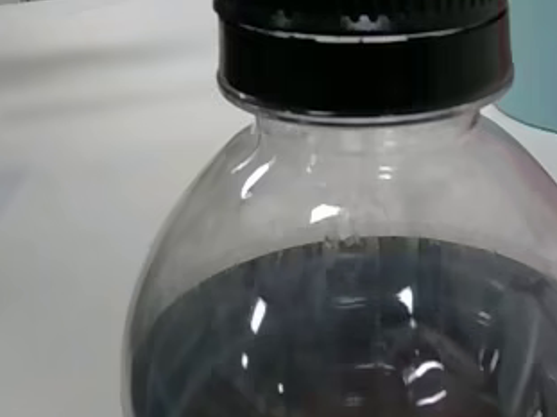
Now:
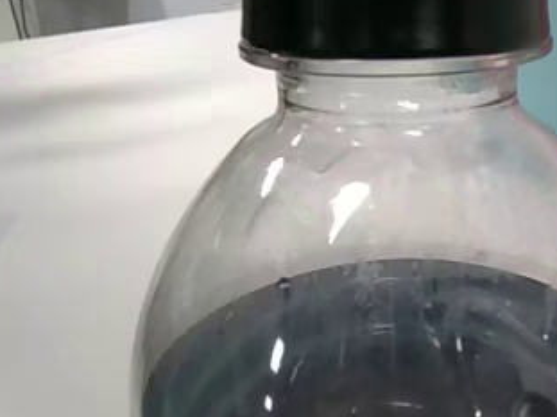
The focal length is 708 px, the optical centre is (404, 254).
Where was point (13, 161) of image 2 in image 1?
[16, 119]
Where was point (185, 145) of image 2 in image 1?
[188, 105]
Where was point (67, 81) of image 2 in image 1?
[69, 42]
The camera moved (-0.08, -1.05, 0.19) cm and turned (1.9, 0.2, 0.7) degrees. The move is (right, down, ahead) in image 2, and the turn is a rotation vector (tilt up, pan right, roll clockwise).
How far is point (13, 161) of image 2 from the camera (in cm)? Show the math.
Match in image 1: (16, 119)
Lens distortion: too large to triangulate
Depth by eye ≈ 50.0 cm
